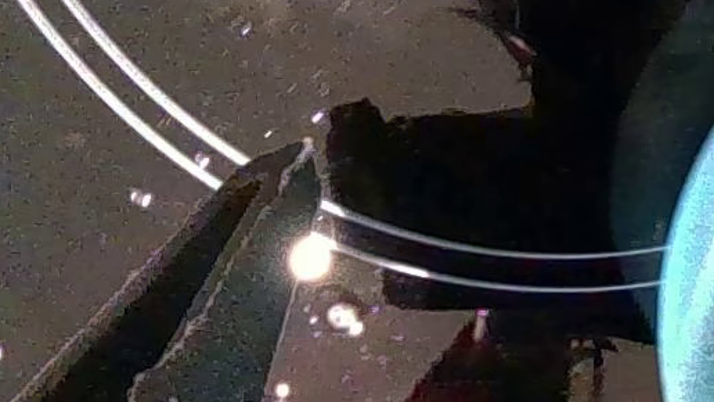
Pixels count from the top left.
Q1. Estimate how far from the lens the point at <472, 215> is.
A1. Relative to the camera, the point at <472, 215> sits at a depth of 13.6 cm.

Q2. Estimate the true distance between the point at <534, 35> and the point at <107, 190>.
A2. Measured in 3D, the distance from the point at <534, 35> to the point at <107, 190> is 6.8 cm.

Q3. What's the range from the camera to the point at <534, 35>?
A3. The camera is separated from the point at <534, 35> by 12.8 cm.

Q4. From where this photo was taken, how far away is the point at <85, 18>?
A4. Looking through the camera, the point at <85, 18> is about 13.9 cm away.

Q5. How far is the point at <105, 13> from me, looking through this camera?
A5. The z-distance from the camera to the point at <105, 13> is 13.8 cm.

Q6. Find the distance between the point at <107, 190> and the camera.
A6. The distance between the lens and the point at <107, 190> is 14.5 cm.

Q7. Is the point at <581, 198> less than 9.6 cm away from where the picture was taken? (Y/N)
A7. N.

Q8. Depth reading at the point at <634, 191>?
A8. Seen from the camera, the point at <634, 191> lies at a depth of 13.1 cm.

